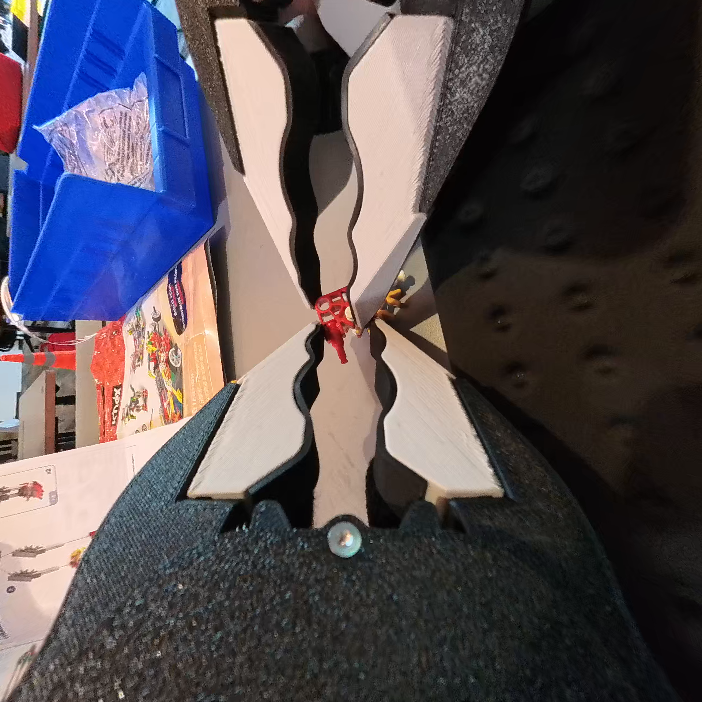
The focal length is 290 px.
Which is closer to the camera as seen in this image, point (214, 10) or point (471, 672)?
point (471, 672)

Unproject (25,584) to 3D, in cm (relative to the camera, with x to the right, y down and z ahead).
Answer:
(-33.0, 23.7, 29.8)

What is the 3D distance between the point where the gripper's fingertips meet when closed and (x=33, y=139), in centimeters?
48.4

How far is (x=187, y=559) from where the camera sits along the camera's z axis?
0.049 metres

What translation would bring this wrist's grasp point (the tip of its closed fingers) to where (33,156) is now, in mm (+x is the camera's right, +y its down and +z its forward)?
(-394, -226, 214)

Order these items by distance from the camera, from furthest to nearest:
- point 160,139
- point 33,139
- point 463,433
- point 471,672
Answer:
point 33,139 > point 160,139 > point 463,433 > point 471,672

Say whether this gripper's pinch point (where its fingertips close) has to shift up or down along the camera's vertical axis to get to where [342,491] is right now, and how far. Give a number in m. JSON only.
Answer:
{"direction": "down", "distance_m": 0.099}

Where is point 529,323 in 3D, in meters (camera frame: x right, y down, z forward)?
(0.064, -0.010, 0.106)

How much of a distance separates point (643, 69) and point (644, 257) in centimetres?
5.9

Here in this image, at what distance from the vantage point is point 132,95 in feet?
0.893

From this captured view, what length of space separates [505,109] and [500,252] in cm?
5.6

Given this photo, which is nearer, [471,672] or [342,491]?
[471,672]

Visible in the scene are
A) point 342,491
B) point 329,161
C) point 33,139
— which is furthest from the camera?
point 33,139

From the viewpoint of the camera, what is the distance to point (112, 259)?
28.2 centimetres

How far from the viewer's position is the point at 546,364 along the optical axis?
0.336 ft

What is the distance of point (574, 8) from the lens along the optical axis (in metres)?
0.103

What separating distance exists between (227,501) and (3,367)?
24.910ft

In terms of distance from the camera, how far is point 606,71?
0.318ft

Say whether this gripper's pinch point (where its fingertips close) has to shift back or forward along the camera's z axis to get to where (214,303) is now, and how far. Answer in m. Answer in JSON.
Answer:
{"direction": "forward", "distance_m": 0.093}

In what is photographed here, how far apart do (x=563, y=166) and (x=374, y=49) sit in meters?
0.075

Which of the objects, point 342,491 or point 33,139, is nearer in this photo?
point 342,491

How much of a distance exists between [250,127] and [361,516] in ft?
0.610

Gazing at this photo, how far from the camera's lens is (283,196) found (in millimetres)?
109

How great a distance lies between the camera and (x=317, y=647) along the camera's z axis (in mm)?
40

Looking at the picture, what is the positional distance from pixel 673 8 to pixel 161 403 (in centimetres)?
40.8

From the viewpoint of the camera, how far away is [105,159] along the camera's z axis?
0.294m

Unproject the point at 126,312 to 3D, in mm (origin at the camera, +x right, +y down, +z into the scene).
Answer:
(-304, -52, 400)
